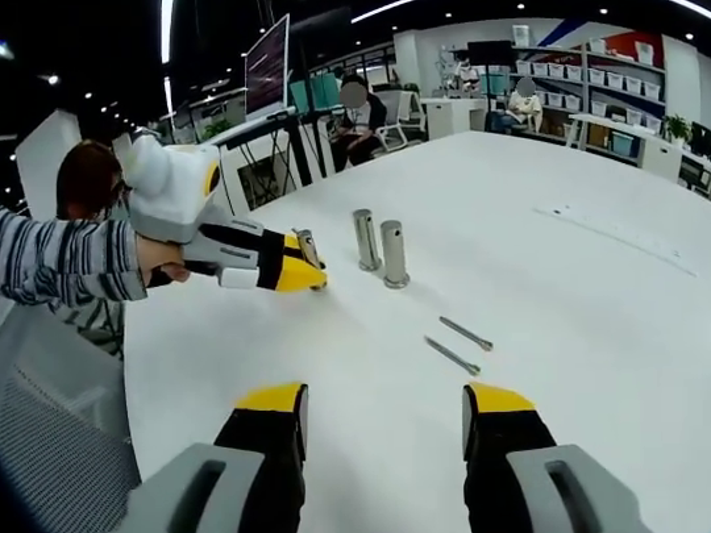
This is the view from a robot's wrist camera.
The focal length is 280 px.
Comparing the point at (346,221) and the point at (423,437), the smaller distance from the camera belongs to the point at (423,437).
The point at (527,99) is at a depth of 289 cm.
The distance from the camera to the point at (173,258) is 19 cm.
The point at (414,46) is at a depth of 434 cm.
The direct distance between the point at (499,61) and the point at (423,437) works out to 397 cm.
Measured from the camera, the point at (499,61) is 246 cm away.
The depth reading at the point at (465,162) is 58 cm.
